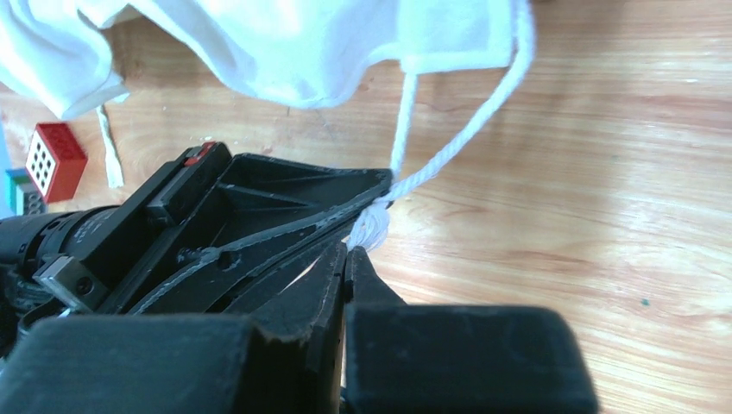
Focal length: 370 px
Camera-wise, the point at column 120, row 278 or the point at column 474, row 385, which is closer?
the point at column 474, row 385
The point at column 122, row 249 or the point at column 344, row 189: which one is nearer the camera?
the point at column 122, row 249
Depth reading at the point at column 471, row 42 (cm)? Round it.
approximately 15 centimetres
